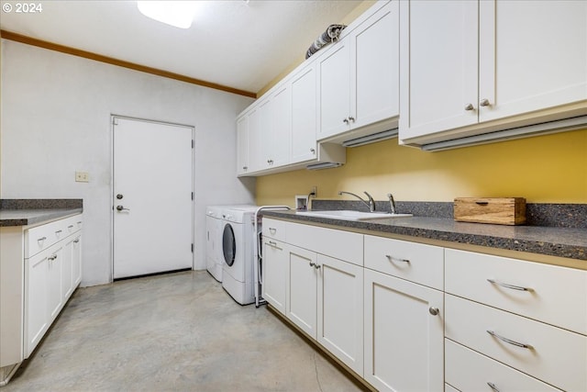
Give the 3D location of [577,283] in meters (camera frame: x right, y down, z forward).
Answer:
(0.73, 0.22, 0.66)

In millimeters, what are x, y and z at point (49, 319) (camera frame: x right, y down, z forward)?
(-1684, 850, 1779)

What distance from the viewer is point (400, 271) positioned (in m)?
1.10

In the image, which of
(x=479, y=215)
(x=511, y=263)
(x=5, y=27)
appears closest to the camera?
(x=511, y=263)

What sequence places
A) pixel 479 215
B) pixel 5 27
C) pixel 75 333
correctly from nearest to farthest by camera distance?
pixel 479 215 < pixel 75 333 < pixel 5 27

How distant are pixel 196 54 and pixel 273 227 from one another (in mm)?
2178

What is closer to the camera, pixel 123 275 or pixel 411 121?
pixel 411 121

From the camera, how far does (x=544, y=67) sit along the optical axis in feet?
3.07

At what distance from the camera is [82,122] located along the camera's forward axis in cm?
283

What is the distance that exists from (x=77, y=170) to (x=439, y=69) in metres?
3.45

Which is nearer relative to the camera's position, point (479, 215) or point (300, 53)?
point (479, 215)

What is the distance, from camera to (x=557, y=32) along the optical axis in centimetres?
90

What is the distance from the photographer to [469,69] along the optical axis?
3.71ft

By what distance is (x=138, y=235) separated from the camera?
10.3ft

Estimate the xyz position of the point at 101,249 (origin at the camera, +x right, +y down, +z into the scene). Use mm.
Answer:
(-2180, 603, 2918)

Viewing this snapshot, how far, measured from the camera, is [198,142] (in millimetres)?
3500

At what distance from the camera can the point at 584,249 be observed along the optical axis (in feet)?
2.11

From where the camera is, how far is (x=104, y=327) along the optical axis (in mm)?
1980

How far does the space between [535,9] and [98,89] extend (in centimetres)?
370

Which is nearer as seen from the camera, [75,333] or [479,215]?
[479,215]

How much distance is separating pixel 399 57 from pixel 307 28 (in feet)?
4.50

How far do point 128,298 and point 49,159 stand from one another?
1677mm

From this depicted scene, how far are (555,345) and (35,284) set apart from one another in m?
2.40
